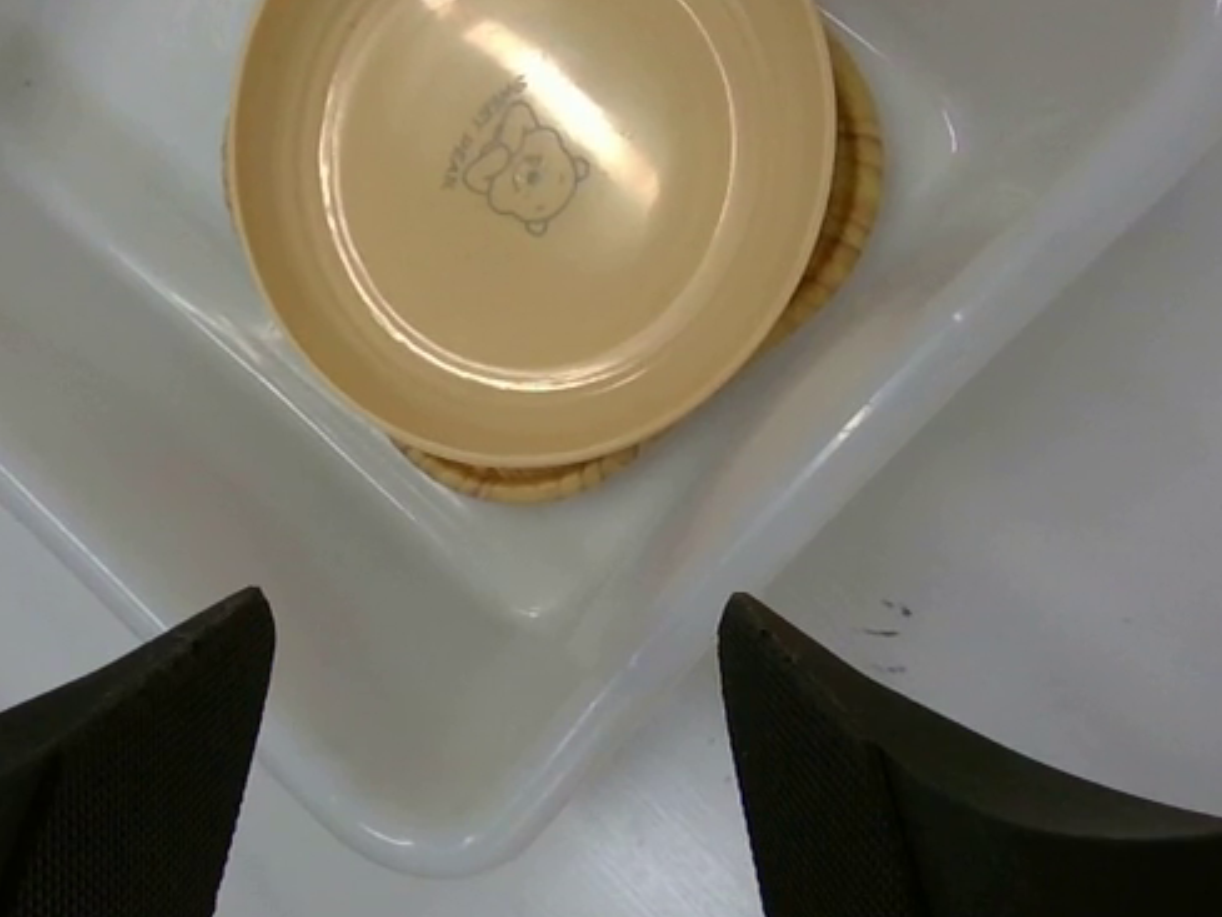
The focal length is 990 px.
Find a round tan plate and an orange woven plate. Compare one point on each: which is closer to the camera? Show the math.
Round tan plate: at (536, 143), depth ≈ 32.8 cm
Orange woven plate: at (853, 156), depth ≈ 29.6 cm
Depths: 29.6 < 32.8
Answer: orange woven plate
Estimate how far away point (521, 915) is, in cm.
41.3
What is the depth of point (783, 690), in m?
0.109
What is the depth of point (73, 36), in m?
0.397
